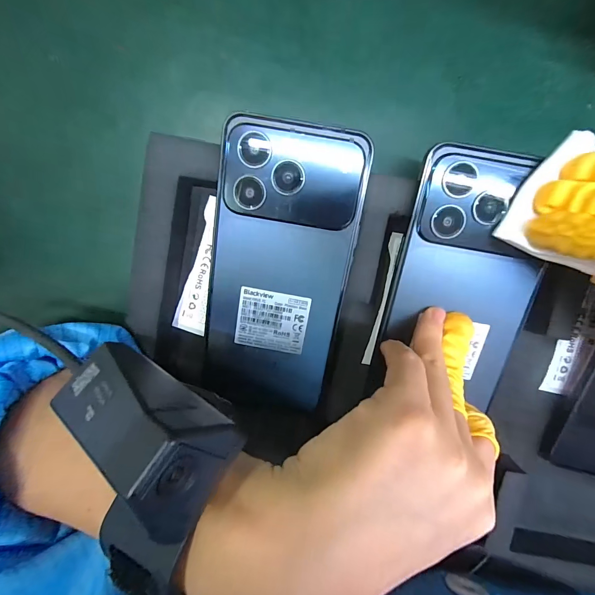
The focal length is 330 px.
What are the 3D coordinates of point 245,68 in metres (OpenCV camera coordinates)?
(-0.032, -0.140, 0.199)

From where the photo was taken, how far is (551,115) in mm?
197

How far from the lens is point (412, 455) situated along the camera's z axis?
4.18 inches

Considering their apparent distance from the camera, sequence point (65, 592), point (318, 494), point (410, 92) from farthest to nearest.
1. point (410, 92)
2. point (65, 592)
3. point (318, 494)

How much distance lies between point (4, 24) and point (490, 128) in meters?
0.343

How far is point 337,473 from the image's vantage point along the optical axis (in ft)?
0.351

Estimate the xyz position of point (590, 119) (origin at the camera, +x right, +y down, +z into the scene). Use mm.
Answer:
(179, -108, 198)

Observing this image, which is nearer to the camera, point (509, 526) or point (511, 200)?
point (511, 200)

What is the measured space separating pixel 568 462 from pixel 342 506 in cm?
19.3

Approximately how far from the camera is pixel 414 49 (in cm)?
19.4

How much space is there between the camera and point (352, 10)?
0.633 feet

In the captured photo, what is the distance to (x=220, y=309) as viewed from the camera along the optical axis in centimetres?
18.6

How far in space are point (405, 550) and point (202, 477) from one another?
0.073 meters

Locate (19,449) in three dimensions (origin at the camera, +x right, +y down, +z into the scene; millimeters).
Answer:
(-117, 64, 137)

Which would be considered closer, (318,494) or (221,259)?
(318,494)

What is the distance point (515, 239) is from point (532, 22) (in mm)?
140

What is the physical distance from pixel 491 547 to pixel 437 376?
140 millimetres

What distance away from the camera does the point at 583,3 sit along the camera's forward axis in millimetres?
187

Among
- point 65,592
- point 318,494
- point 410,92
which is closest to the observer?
point 318,494

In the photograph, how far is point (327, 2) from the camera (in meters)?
0.193

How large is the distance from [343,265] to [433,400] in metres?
0.081

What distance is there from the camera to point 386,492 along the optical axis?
104mm
